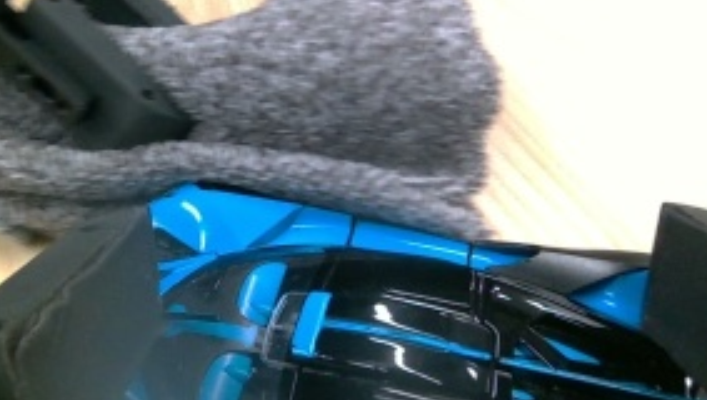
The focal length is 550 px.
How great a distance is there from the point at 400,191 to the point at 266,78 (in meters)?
0.037

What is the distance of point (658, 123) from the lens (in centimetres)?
16.4

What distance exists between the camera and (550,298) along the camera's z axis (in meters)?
0.098

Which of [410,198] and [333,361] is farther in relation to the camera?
[410,198]

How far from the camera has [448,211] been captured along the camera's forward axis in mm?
115

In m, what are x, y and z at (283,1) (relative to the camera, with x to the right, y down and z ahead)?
(-0.016, -0.045, 0.122)

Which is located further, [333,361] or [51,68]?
[51,68]

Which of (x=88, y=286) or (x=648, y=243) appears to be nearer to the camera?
(x=88, y=286)

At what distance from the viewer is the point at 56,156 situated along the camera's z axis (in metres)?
0.120

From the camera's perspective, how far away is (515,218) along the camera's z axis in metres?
0.143

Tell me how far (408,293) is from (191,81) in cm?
6.4

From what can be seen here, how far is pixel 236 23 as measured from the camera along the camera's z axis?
118 millimetres

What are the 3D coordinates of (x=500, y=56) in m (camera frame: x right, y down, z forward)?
(0.051, -0.049, 0.186)

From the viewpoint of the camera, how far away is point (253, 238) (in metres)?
0.112

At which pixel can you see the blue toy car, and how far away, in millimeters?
[388, 376], 84 millimeters

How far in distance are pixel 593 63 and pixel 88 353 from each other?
0.175m

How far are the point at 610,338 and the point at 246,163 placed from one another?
0.077 meters

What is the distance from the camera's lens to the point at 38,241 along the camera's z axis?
0.458 feet
